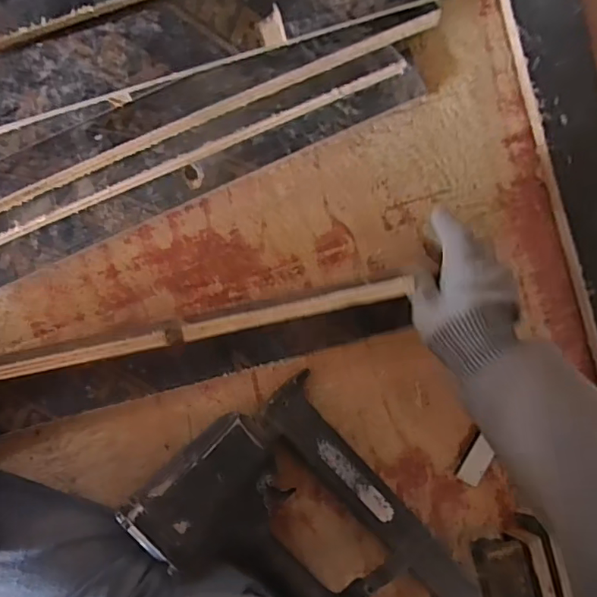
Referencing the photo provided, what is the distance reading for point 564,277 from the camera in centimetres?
64.6

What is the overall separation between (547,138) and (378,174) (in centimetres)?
17.7

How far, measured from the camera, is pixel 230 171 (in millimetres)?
543

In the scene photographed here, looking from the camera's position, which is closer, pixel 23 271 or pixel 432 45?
pixel 23 271

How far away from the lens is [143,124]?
507 millimetres

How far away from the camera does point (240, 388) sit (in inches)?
21.11

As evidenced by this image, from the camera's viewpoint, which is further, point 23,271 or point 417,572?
point 417,572

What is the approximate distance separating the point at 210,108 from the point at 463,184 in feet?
0.917

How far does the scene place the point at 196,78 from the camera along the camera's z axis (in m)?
0.534

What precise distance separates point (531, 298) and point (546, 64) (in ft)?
0.763

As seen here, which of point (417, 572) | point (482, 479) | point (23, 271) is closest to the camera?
point (23, 271)

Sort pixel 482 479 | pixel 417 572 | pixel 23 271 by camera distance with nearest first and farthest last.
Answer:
pixel 23 271
pixel 417 572
pixel 482 479

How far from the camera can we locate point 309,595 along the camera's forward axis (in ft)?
1.517

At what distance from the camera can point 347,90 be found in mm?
556

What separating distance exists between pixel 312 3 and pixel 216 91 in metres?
0.105

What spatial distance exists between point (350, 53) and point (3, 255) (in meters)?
0.386

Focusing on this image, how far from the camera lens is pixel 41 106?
444 millimetres

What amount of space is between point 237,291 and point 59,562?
12.54 inches

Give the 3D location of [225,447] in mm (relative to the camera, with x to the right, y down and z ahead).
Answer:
(-68, 138, 452)

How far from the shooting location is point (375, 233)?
59.2 cm

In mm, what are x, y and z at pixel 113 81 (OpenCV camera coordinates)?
(-164, -184, 460)

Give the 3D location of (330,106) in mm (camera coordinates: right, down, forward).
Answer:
(21, -180, 565)

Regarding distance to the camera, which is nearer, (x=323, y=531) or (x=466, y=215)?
(x=323, y=531)
